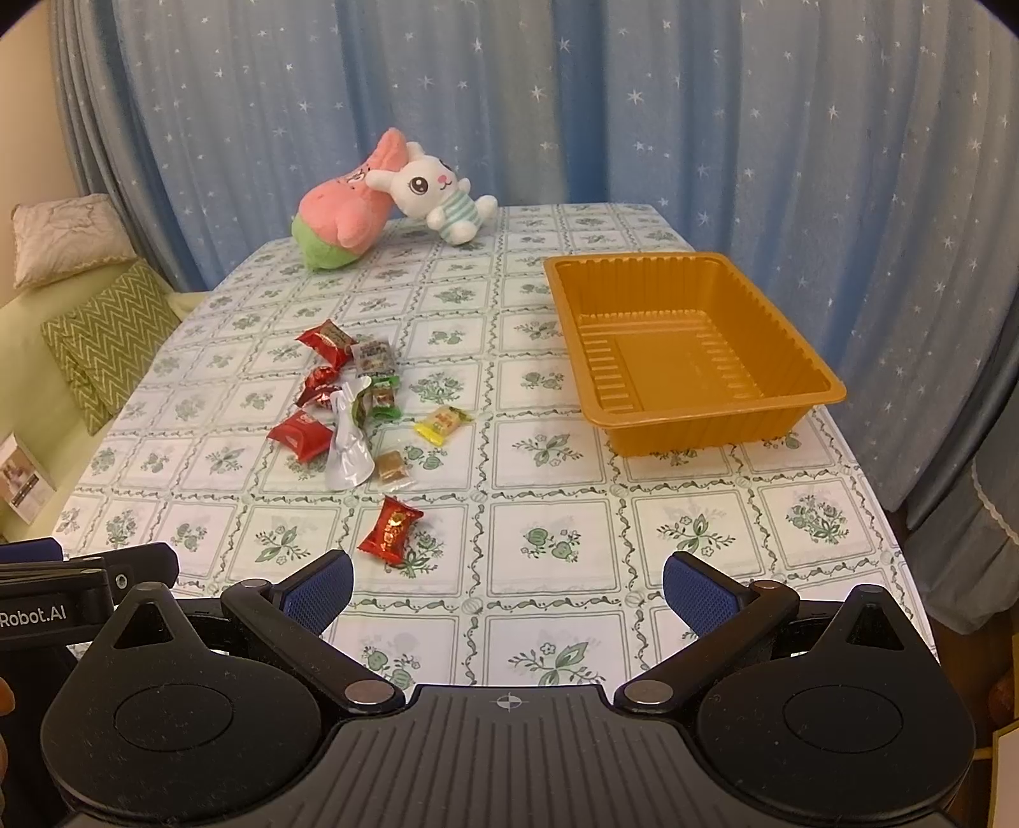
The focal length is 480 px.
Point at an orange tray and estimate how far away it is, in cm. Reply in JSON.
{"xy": [681, 355], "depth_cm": 44.7}
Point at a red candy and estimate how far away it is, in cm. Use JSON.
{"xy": [387, 539], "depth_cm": 30.9}
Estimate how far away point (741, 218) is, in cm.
79.7
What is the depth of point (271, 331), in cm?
55.1
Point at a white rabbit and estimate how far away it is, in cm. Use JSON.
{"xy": [426, 191], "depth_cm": 61.4}
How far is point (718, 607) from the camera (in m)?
0.096
